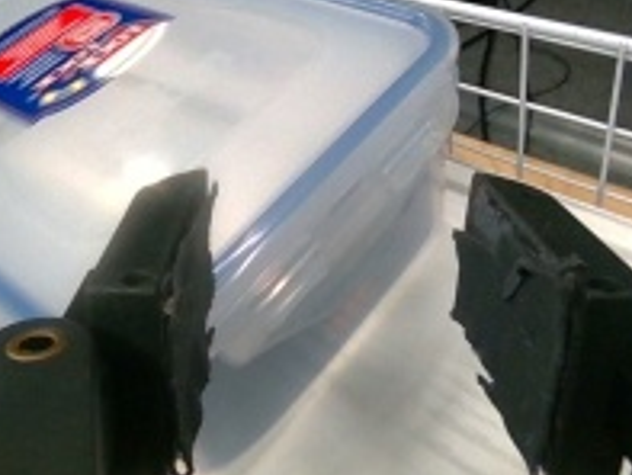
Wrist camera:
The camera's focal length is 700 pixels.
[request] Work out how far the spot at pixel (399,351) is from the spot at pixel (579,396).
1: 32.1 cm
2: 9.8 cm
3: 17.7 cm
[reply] 1: 32.1 cm
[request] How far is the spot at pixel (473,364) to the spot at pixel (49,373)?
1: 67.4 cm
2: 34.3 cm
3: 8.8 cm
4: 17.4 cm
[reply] 2: 34.3 cm
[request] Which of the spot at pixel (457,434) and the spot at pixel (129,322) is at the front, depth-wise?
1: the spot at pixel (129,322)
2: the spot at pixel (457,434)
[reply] 1: the spot at pixel (129,322)
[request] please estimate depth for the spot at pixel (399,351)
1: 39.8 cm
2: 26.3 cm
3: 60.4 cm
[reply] 1: 39.8 cm
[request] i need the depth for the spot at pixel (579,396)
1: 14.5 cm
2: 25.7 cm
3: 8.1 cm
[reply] 3: 8.1 cm
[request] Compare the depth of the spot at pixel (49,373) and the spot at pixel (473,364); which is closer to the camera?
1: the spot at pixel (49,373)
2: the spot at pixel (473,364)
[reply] 1: the spot at pixel (49,373)
